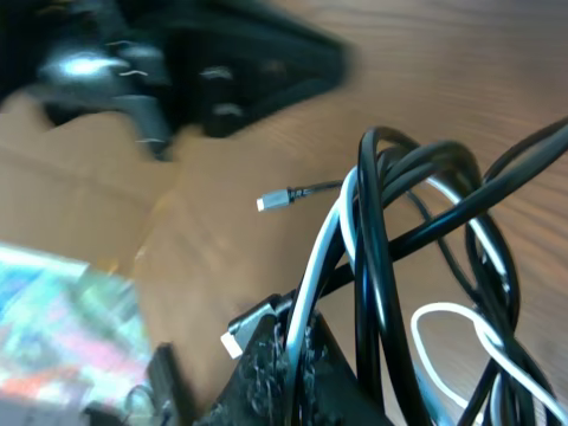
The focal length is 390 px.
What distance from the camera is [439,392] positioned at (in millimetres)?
294

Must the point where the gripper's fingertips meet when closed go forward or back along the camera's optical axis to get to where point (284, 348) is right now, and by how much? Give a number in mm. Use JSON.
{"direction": "back", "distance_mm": 17}

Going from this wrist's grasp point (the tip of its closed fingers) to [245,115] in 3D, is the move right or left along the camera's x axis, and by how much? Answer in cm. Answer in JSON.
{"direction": "left", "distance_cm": 1.9}

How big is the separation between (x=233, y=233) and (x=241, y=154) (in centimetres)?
15.5

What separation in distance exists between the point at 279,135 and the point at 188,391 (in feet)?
1.359

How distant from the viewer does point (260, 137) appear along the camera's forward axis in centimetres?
65.1

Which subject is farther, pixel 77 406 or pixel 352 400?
pixel 77 406

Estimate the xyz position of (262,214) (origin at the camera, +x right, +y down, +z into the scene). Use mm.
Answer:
(-33, 3, 572)

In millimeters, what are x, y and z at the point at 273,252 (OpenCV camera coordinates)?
(-14, 53, 517)

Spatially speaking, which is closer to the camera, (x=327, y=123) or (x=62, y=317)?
(x=327, y=123)

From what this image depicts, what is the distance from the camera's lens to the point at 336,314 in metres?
0.388

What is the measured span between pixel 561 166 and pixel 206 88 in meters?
0.257

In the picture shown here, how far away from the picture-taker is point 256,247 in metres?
0.555

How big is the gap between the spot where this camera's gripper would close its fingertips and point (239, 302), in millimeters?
462

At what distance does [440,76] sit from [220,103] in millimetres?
289

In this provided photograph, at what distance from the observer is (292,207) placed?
0.516 metres

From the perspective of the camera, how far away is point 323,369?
2.69 inches

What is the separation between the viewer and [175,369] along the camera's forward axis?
0.616 m

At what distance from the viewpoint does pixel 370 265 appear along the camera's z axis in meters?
0.082

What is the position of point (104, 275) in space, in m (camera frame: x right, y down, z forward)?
(-0.448, 0.155, 0.955)

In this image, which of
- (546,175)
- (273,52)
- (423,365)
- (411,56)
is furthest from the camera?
(411,56)

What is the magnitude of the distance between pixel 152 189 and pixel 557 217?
2.747 feet

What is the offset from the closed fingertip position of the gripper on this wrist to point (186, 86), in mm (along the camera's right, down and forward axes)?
(-46, -95, 89)

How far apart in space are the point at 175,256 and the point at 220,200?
169 millimetres

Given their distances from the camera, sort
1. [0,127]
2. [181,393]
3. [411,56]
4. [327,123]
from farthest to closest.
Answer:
[0,127], [181,393], [327,123], [411,56]

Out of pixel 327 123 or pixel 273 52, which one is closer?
pixel 273 52

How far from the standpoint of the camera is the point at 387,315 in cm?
7.8
